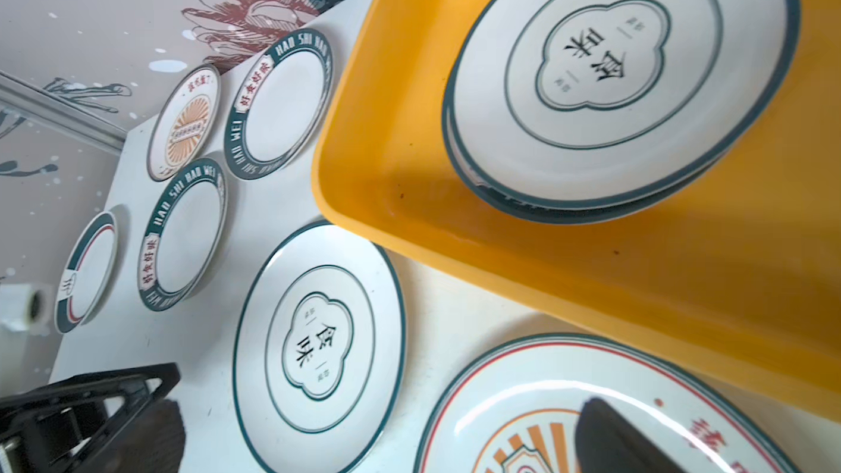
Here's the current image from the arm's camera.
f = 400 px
The yellow plastic bin seen at 781,278 would linger in the frame longest under a pan in which direction, left or right? right
Suppose someone pokes the top plate seen at 638,35 so it slides right in the picture; does it go away from the centre or toward the centre of the frame? away from the centre
After a pan to centre the top plate seen at 638,35 that stops halfway, on which side of centre does the top plate seen at 638,35 remain, right or left? right
